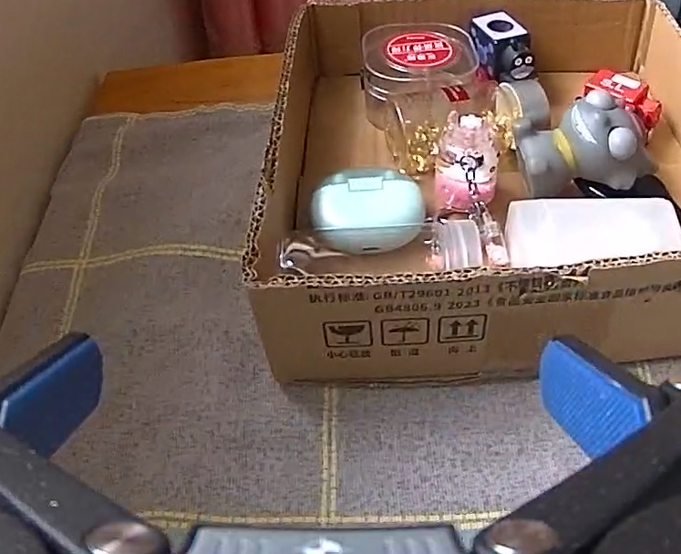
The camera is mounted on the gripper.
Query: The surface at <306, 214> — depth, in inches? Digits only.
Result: 14.7
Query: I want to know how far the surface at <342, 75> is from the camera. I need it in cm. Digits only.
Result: 46.3
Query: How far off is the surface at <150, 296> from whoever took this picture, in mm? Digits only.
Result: 357
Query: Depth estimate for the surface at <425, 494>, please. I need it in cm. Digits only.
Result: 28.5
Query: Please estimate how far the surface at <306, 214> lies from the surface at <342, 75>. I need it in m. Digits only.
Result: 0.141
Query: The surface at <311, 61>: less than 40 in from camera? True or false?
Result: True
